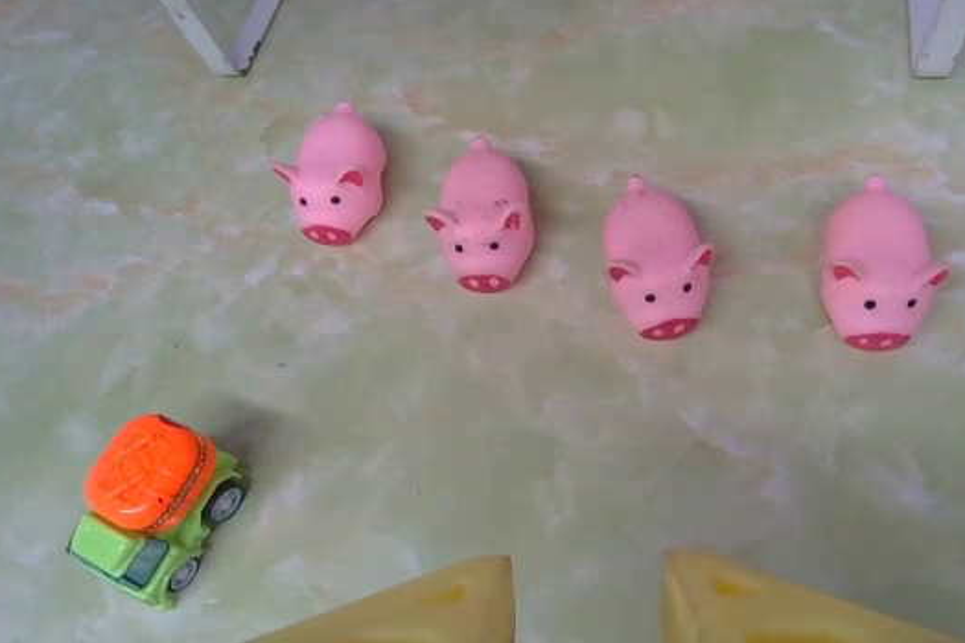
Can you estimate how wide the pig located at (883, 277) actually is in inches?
About 1.6 inches across.
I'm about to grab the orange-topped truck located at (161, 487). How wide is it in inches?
My estimate is 1.5 inches.
